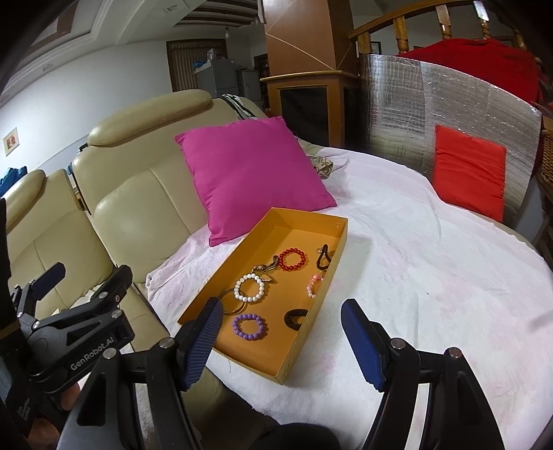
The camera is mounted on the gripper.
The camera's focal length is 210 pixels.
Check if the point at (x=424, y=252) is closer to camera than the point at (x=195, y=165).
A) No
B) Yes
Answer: B)
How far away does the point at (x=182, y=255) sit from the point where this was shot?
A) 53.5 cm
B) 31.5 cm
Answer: A)
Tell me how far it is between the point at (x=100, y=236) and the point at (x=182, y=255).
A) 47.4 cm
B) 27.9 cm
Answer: B)
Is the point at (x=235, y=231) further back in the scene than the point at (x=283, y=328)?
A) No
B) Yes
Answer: B)
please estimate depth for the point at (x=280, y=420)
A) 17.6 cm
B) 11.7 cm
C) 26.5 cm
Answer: C)
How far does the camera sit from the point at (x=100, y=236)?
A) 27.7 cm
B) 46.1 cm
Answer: B)
